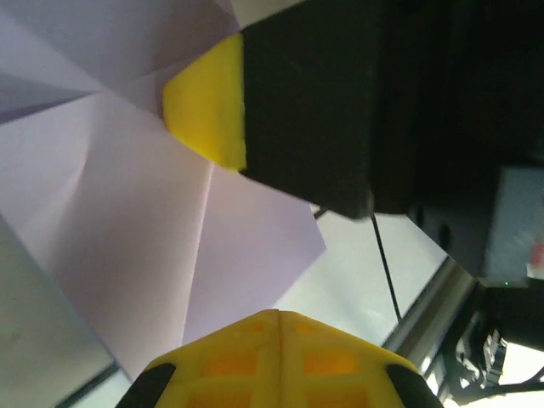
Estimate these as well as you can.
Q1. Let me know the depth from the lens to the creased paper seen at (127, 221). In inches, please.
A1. 4.1 in

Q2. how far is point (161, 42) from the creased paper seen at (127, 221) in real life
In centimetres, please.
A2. 6.0 cm

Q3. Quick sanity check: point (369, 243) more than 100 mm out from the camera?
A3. yes

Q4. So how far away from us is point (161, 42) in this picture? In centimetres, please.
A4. 11.0 cm

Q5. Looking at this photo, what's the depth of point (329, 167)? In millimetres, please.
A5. 80 mm

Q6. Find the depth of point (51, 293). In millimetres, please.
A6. 92 mm

